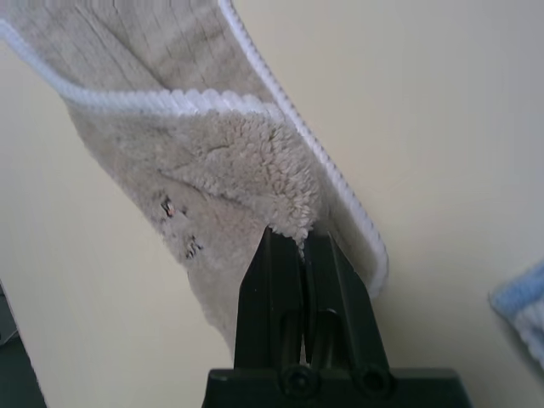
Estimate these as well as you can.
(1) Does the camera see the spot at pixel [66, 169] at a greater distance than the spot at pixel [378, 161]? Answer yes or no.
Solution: yes
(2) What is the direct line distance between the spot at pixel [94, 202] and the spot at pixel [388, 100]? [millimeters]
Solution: 176 millimeters
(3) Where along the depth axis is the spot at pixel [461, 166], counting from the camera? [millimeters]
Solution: 164 millimeters
